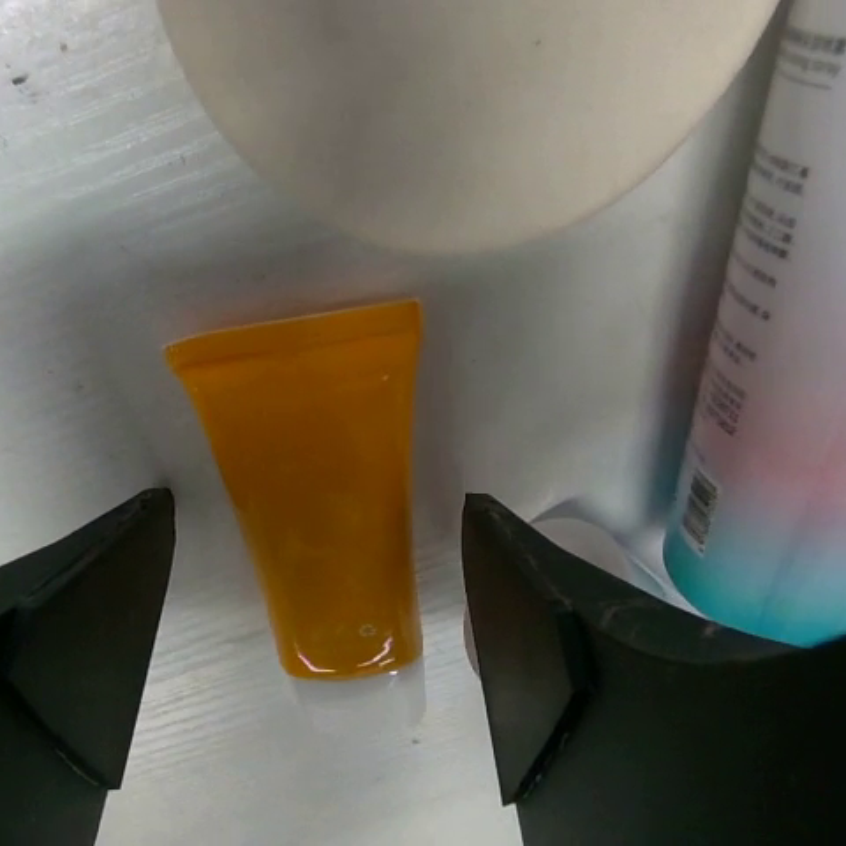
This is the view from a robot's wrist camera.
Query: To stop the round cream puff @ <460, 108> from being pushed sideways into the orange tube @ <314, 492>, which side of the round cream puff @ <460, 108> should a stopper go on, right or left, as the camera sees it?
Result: left
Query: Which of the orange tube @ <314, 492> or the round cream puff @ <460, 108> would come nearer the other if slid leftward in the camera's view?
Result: the round cream puff
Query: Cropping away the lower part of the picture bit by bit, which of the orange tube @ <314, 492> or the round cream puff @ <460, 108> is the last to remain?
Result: the round cream puff
